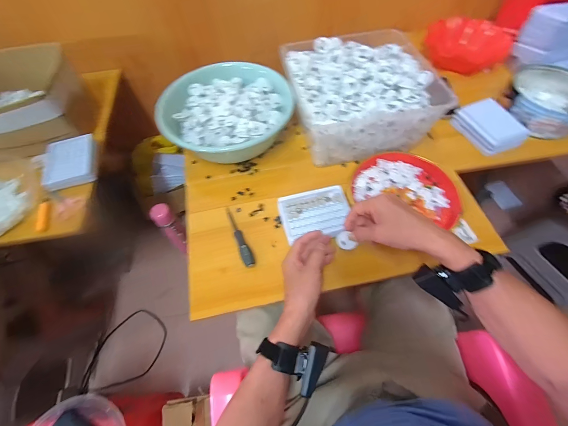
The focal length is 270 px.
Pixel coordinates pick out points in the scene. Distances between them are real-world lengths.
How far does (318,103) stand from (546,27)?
60.2 cm

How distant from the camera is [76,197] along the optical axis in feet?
1.943

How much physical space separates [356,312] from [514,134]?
0.572 meters

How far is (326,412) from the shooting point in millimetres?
402

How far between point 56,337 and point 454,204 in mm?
1131

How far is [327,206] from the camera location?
0.524 m

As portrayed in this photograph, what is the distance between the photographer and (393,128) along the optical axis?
535 millimetres

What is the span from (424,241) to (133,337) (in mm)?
900

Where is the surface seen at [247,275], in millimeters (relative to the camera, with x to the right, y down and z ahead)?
(-66, 112, 484)

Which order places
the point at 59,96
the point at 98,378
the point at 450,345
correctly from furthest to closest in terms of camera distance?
the point at 98,378 > the point at 59,96 > the point at 450,345

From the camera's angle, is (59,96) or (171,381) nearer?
(59,96)

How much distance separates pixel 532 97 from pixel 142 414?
1.249 meters

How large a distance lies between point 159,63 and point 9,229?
59.2 cm

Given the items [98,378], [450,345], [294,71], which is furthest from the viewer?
[98,378]

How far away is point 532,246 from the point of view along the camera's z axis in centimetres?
82.6

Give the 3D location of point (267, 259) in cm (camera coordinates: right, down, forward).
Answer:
(-3.2, 8.8, 50.4)

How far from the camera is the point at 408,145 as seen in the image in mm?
601

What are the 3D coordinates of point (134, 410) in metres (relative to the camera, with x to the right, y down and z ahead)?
(-0.377, 0.498, 0.674)

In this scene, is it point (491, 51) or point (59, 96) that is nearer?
point (59, 96)

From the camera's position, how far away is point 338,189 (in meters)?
0.534

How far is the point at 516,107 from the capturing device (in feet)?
2.042

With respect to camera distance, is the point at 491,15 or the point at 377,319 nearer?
the point at 377,319

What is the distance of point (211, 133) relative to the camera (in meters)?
0.599
